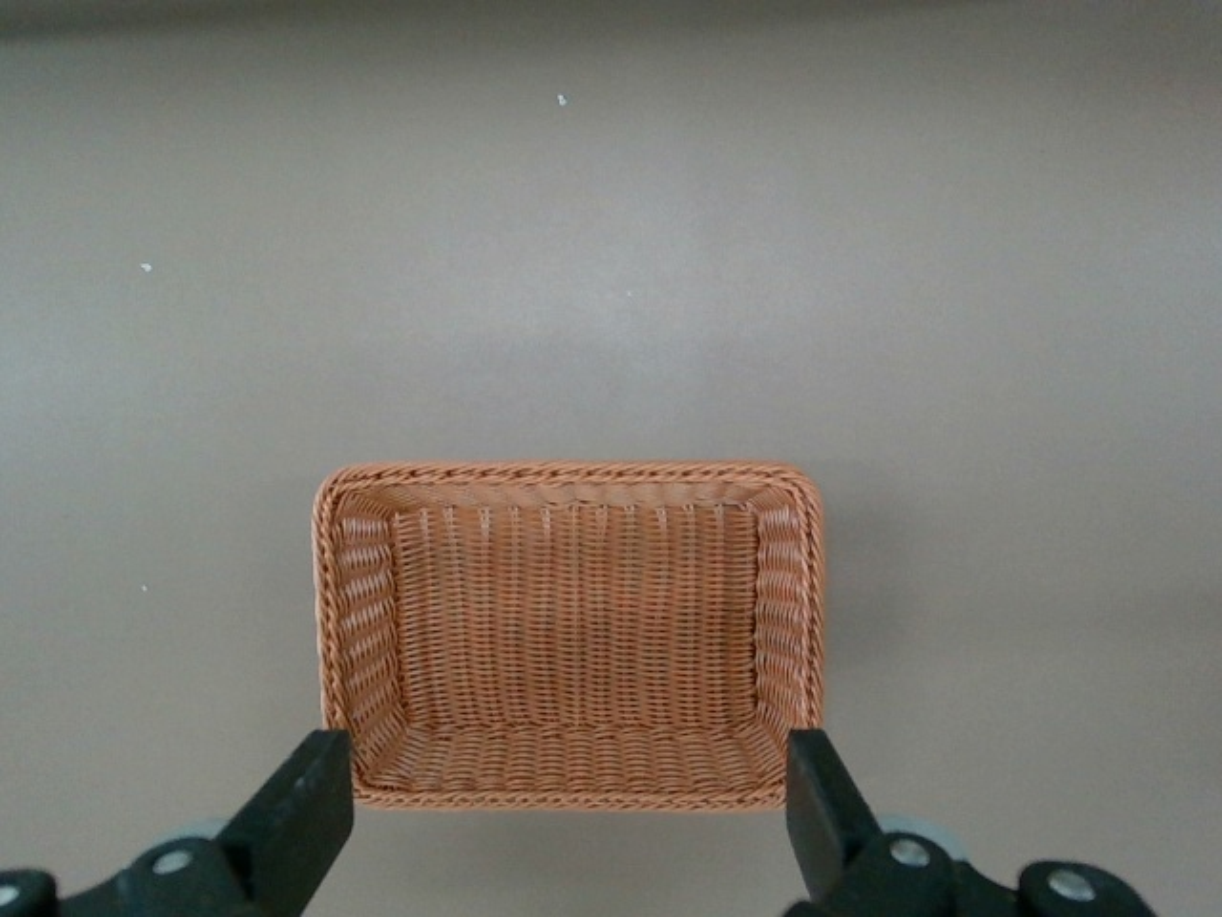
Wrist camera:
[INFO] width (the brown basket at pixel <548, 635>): 23.8 centimetres
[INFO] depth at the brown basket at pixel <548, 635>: 55.9 centimetres
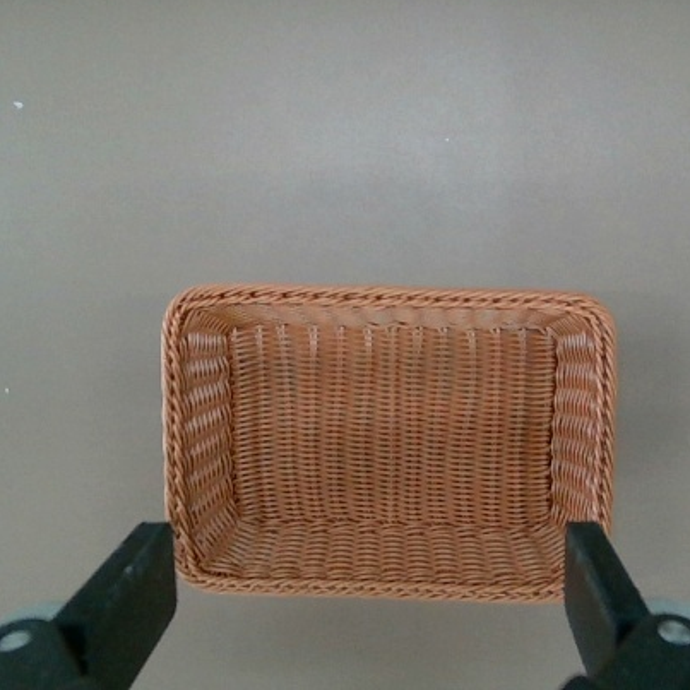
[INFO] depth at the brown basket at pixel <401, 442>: 56.1 centimetres
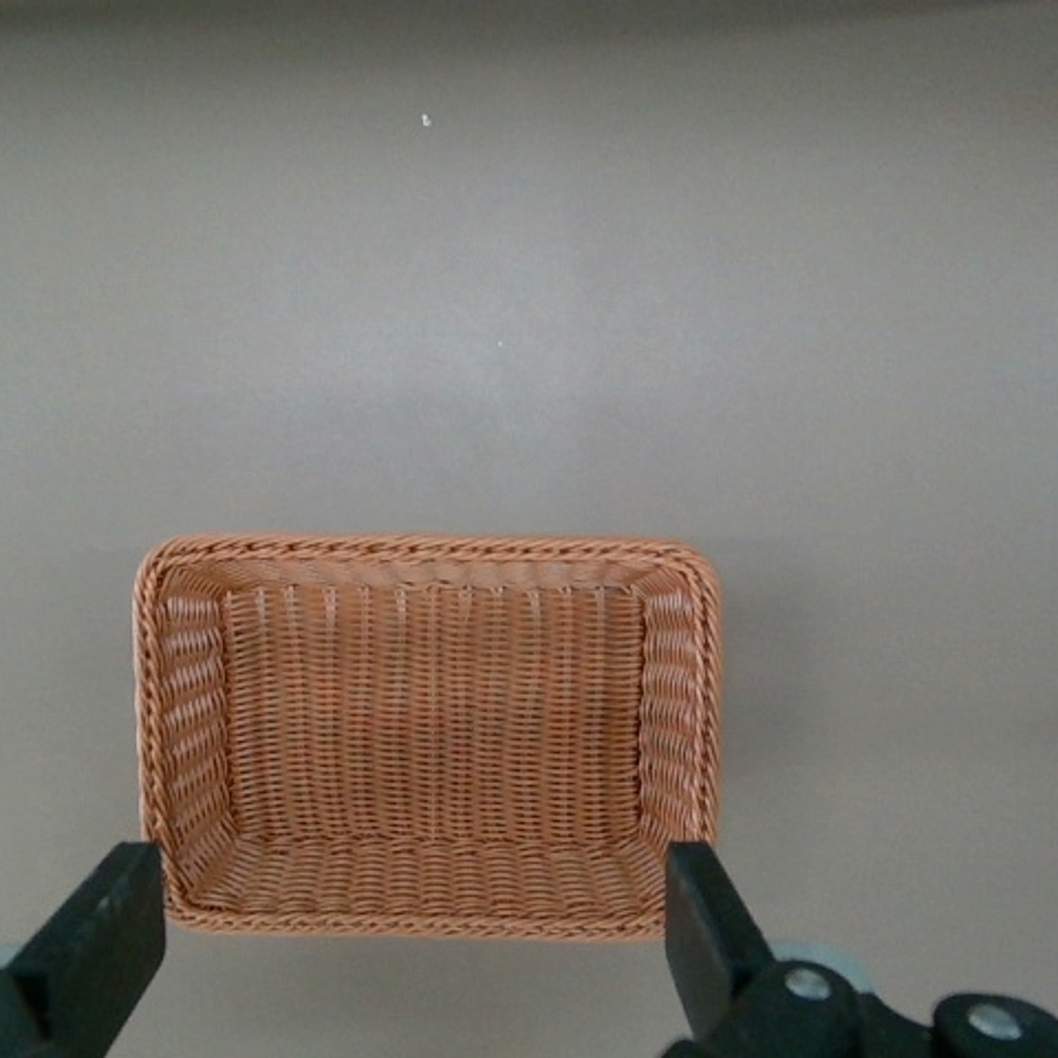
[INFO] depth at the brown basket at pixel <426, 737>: 56.0 centimetres
